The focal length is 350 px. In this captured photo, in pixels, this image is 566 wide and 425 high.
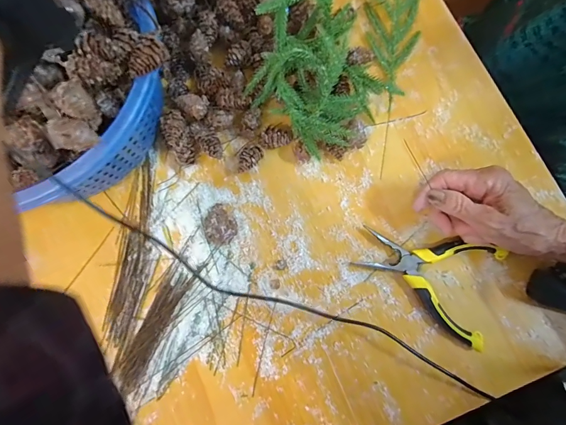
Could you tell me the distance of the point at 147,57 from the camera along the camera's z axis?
29.2 centimetres

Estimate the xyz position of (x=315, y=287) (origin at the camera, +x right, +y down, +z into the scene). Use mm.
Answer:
(34, 78, 362)

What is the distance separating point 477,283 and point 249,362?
245 millimetres

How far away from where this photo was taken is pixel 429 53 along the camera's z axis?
408 millimetres

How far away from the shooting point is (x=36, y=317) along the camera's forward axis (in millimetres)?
154

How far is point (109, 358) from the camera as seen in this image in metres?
0.368

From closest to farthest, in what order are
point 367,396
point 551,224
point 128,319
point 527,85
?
point 551,224, point 367,396, point 128,319, point 527,85

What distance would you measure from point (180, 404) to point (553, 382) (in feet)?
1.418

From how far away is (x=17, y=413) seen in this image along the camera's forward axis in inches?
5.24

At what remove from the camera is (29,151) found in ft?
0.985

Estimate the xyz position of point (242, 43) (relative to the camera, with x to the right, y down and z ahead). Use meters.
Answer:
(-0.044, -0.189, 0.395)

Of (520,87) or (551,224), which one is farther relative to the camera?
(520,87)

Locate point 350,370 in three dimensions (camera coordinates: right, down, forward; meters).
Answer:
(0.067, 0.157, 0.343)

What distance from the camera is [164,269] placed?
383 mm

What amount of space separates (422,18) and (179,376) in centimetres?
48.5

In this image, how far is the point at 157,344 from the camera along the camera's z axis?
0.361 meters

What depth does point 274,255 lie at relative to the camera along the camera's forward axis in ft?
1.222

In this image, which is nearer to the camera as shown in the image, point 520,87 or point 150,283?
point 150,283

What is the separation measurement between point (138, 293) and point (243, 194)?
0.494 ft

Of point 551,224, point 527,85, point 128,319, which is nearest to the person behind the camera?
point 551,224

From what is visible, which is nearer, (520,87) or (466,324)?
(466,324)

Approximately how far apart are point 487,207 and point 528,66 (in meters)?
0.342

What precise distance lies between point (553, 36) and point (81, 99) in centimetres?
56.7
